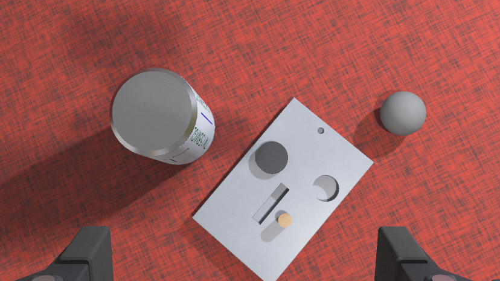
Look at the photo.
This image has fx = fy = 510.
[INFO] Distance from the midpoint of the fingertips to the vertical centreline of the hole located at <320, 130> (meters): 0.10 metres
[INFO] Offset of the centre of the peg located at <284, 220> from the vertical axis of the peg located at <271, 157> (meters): 0.06 metres
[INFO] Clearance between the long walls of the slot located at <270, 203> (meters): 0.01 metres
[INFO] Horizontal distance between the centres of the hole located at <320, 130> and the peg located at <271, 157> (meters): 0.05 metres
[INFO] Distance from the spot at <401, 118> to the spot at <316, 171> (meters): 0.09 metres
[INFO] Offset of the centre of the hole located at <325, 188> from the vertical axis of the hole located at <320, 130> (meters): 0.06 metres
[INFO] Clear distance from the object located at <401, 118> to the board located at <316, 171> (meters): 0.03 metres
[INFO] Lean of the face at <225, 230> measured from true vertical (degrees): 90 degrees
